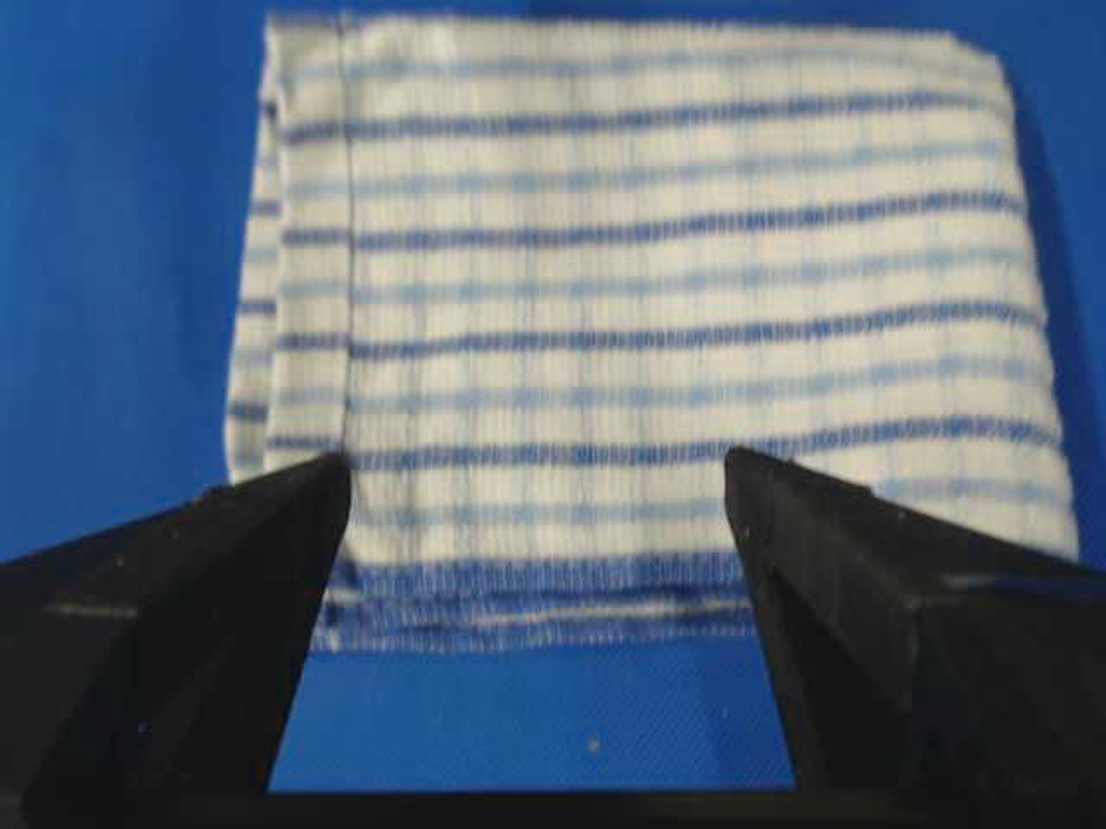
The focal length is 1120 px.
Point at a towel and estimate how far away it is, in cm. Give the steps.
Location: (562, 259)
Edges: (235, 333), (1044, 333)
Apparent size = 1044 − 235 = 809 px
Physical size ≈ 17.7 cm
Distance from the camera = focal length × physical size ÷ apparent size = 1120 × 17.7 ÷ 809 = 24.5 cm
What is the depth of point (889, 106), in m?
0.251
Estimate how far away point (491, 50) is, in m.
0.260
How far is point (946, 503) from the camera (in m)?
0.227
